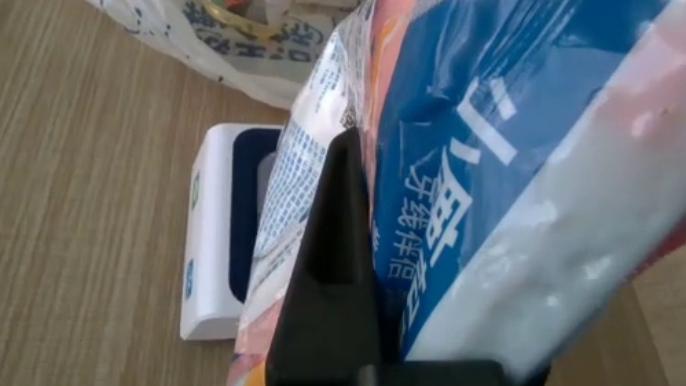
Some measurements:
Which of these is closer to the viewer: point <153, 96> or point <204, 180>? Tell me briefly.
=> Point <204, 180> is in front.
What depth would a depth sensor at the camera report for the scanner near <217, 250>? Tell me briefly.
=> I'd estimate 7.4 inches.
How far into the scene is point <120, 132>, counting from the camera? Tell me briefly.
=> The camera is 10.0 inches from point <120, 132>.
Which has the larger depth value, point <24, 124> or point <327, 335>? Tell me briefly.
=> Point <24, 124> is further.
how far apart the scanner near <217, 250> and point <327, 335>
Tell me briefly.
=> roughly 5.1 inches
